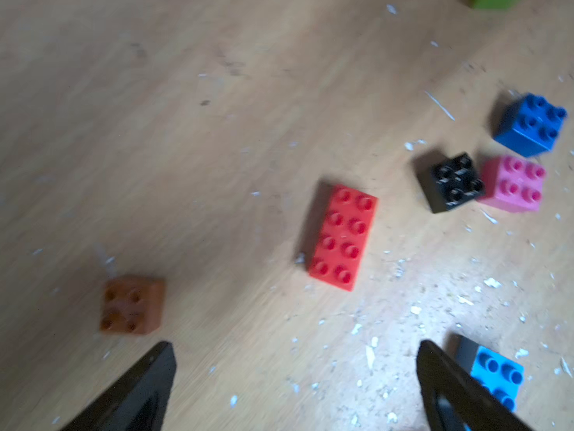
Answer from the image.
<question>Could the gripper sweep through the whole left half of the photo and hit the orange-brown brick at 133,295?</question>
<answer>yes</answer>
<question>Imagine looking back at the camera from the far side of the scene. Would the long red studded plastic brick at 351,209 be on your right or left compared to the orange-brown brick at 133,295?</question>
<answer>left</answer>
<question>Would a line sliding down from the top of the photo reach the orange-brown brick at 133,295 before the long red studded plastic brick at 351,209?</question>
<answer>no</answer>
